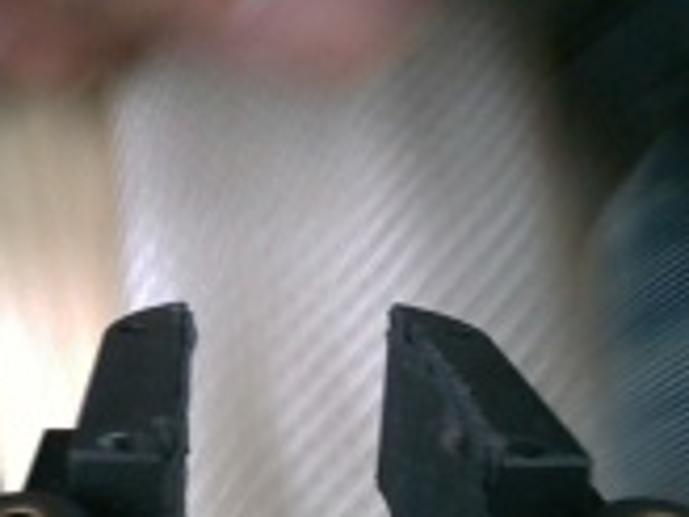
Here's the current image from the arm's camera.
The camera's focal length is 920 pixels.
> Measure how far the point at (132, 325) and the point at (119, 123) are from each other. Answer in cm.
8.3 cm.
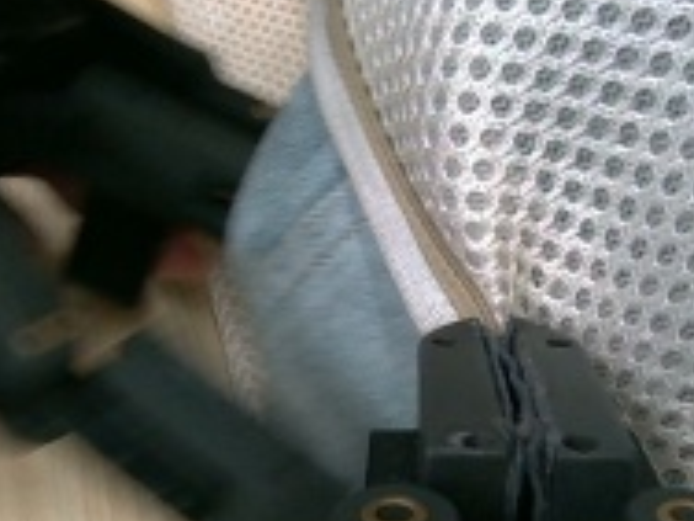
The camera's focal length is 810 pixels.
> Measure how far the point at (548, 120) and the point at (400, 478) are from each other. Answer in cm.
7.2 cm.
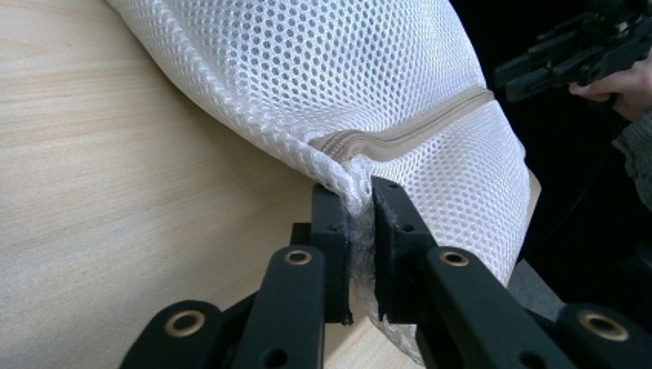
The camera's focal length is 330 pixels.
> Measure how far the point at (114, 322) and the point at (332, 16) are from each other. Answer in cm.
14.9 cm.
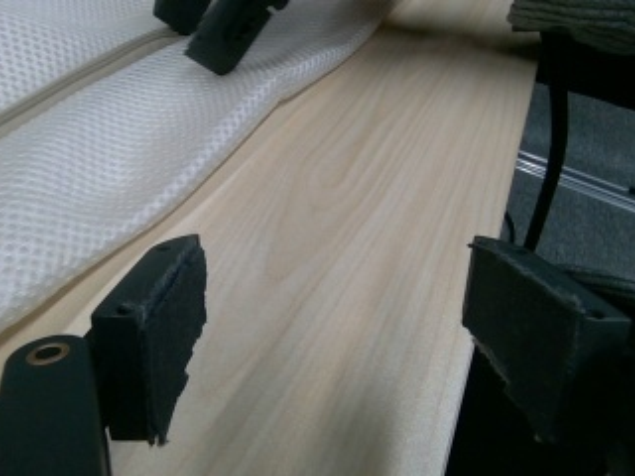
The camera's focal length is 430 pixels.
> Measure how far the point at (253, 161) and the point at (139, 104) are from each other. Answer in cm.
6.3 cm.
